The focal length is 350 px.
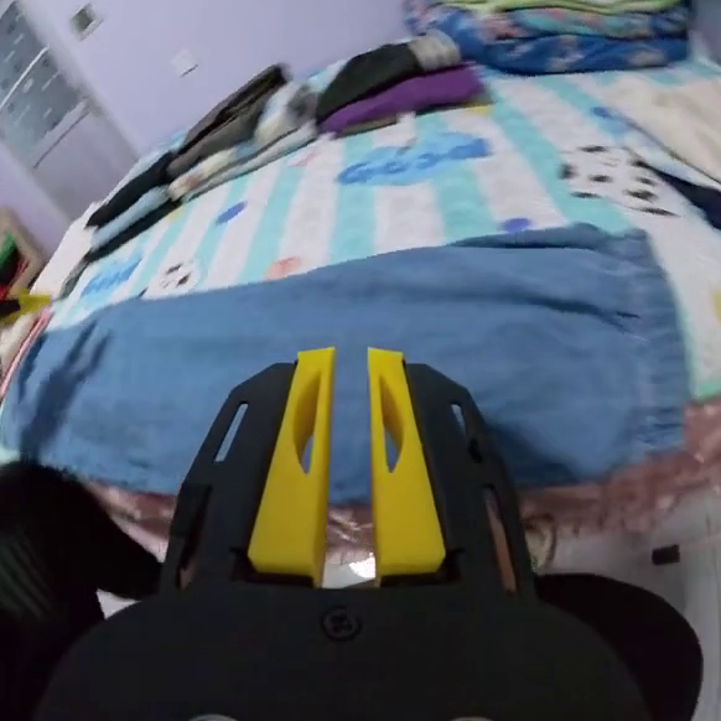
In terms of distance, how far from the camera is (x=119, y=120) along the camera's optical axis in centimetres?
123.1

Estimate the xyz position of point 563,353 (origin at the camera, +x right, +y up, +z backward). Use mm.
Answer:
(143, 4, -222)

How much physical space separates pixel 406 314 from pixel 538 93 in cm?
56.7

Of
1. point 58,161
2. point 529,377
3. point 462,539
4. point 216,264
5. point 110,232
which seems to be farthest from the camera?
point 58,161

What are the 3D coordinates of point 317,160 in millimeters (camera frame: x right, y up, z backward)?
(-74, 357, -558)

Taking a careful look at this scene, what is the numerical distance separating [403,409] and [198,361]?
29.9 centimetres

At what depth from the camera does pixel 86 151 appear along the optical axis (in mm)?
1316

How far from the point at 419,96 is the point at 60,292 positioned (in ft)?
3.09

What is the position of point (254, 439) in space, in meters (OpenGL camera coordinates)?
(-0.026, -0.020, -0.082)

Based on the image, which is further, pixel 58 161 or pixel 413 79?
pixel 58 161

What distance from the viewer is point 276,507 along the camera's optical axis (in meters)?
0.07

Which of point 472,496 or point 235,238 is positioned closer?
point 472,496

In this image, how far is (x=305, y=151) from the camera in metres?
0.60

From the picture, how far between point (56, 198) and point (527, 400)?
256.3 centimetres

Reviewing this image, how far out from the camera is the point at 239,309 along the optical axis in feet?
1.12

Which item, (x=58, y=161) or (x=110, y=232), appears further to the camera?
(x=58, y=161)

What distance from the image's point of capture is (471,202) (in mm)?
357

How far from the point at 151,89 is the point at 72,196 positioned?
89.3 centimetres

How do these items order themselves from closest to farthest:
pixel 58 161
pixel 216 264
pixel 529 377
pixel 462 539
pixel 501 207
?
pixel 462 539 → pixel 529 377 → pixel 501 207 → pixel 216 264 → pixel 58 161

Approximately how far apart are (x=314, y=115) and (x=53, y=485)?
2.671 feet

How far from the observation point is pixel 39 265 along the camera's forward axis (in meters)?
1.56

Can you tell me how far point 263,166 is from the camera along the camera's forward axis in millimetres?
637

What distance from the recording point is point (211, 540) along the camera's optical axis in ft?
0.20
